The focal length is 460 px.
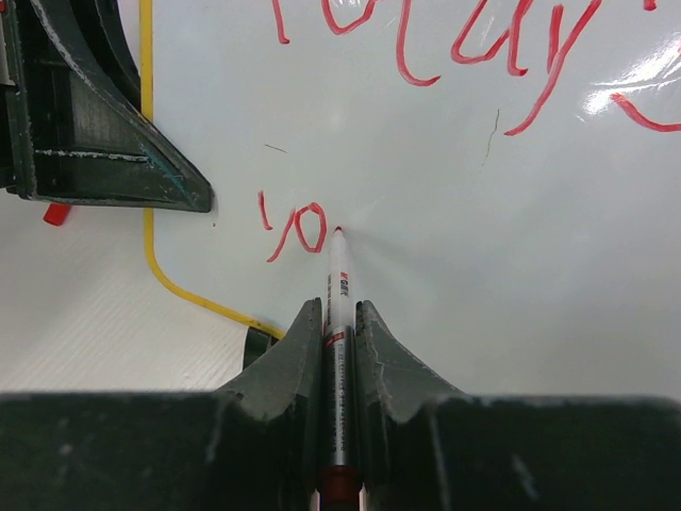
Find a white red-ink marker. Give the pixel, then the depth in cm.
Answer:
(338, 289), 15.6 cm

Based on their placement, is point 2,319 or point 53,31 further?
point 2,319

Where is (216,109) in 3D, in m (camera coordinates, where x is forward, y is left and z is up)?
(0.208, 0.056, 0.066)

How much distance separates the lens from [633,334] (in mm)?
190

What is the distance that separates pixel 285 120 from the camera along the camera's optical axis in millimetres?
200

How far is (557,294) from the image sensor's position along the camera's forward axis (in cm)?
19.4

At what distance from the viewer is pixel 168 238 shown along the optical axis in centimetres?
25.2

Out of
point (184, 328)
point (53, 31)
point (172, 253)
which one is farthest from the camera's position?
point (184, 328)

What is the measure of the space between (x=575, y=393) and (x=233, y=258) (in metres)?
0.180

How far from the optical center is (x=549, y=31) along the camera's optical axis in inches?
6.06

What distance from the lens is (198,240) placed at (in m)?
0.246

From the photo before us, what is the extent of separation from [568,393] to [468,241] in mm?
89

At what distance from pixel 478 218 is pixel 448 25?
0.075 meters

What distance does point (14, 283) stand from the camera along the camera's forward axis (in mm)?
297

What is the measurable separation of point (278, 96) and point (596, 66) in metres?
0.121

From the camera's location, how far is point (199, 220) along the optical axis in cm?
24.0

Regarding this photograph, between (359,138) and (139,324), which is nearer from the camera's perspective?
(359,138)

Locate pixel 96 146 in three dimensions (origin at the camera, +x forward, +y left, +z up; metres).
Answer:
(0.216, 0.114, 0.051)
